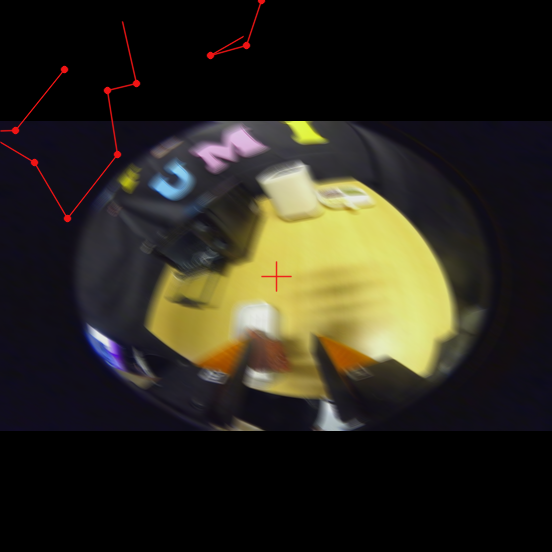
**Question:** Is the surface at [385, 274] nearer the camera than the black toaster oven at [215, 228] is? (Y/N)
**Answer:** Y

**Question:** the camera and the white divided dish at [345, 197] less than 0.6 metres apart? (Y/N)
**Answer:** Y

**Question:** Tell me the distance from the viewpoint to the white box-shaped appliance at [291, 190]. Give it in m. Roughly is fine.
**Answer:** 0.27 metres

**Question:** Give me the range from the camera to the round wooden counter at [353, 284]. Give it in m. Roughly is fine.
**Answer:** 0.21 metres

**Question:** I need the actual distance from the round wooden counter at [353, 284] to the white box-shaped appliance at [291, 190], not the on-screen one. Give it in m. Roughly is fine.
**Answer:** 0.28 metres

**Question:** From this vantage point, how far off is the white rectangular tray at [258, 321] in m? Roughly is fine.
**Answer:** 0.23 metres

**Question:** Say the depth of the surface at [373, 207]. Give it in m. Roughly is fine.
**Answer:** 0.27 metres

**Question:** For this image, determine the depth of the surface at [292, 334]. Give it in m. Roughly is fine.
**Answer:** 0.22 metres

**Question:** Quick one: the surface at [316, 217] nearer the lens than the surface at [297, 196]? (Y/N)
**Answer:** N

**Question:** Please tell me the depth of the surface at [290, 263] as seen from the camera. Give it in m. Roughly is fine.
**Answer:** 0.29 metres

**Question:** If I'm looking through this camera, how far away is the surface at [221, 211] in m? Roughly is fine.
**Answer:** 0.25 metres

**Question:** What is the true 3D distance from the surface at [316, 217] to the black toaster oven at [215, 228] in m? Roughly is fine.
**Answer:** 0.26 metres

